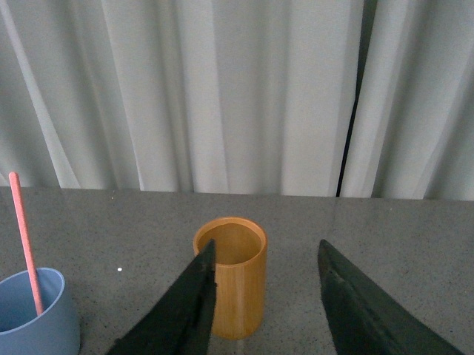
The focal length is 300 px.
- the blue cup offset left or right of the gripper: left 0.188m
- forward gap from fingertips along the gripper's pointing direction to the blue cup: 0.093m
